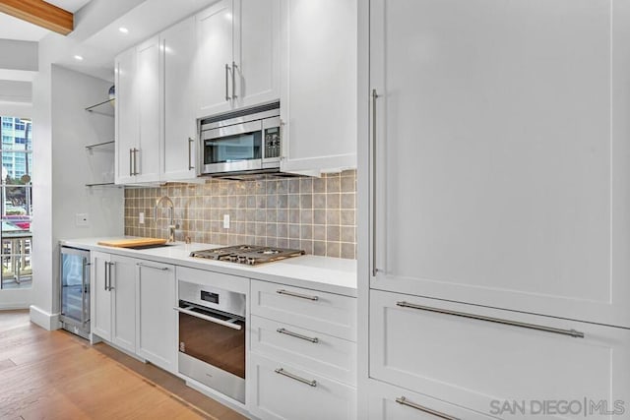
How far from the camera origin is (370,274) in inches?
53.9

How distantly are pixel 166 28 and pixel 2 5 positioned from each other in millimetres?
1131

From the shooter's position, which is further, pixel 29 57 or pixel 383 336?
pixel 29 57

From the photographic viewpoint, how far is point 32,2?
2656mm

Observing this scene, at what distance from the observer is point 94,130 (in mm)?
3439

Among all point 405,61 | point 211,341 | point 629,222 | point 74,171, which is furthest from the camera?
point 74,171

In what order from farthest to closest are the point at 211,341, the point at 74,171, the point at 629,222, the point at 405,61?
1. the point at 74,171
2. the point at 211,341
3. the point at 405,61
4. the point at 629,222

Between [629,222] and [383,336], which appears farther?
[383,336]

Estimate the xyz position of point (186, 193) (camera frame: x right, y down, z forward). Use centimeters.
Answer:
(-112, -15, 304)

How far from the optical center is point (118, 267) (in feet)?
8.55

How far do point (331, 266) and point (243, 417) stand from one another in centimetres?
95

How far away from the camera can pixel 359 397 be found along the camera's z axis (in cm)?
140

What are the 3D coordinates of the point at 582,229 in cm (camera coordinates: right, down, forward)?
(75, 6, 99)

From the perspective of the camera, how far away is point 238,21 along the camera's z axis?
2127 mm

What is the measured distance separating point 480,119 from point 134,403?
2319 mm

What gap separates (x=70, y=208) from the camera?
3234 millimetres

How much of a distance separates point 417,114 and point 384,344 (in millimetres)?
872

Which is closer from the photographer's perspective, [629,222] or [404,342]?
[629,222]

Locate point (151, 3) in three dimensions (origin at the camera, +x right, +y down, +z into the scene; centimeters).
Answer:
(-107, -135, 229)

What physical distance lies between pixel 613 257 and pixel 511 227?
25 cm

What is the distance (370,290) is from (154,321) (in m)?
1.65

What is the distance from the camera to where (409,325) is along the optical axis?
1285 mm

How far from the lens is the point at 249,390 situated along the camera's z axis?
179cm
